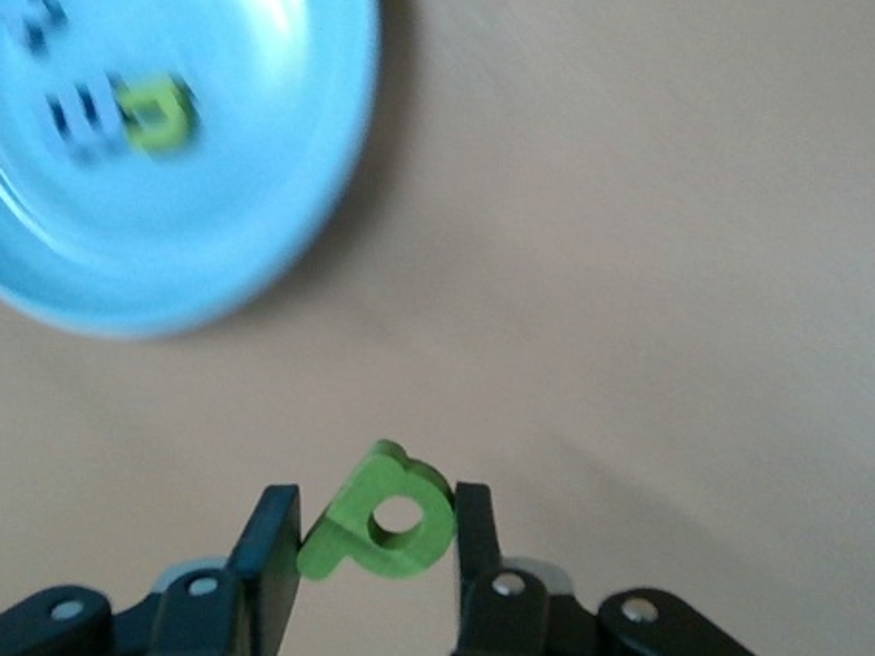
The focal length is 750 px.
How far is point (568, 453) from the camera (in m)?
0.248
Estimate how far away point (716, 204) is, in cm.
22.5
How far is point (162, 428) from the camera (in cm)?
28.9
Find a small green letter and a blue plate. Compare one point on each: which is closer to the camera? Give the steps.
Small green letter: at (344, 532), depth: about 14.9 cm
Blue plate: at (121, 25), depth: about 26.6 cm
Compare the depths: 14.9 < 26.6
Closer to the camera: small green letter
